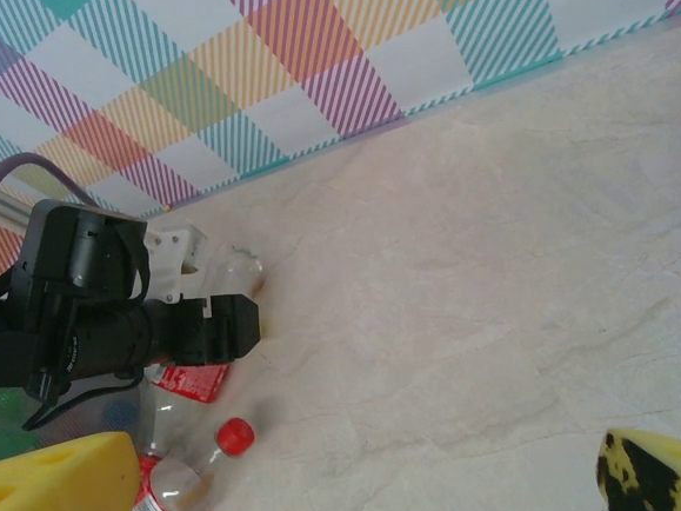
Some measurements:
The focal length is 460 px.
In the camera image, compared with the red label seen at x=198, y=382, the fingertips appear lower.
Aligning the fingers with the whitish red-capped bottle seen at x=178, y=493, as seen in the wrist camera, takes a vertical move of 27.2 cm down.
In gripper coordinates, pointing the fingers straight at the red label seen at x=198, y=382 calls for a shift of 16.3 cm to the left and 22.1 cm down.
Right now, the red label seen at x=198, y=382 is 40.6 cm from the gripper tips.
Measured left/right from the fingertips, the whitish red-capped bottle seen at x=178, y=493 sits 16.1 cm to the left.
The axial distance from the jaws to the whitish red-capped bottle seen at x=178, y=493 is 20.9 cm.
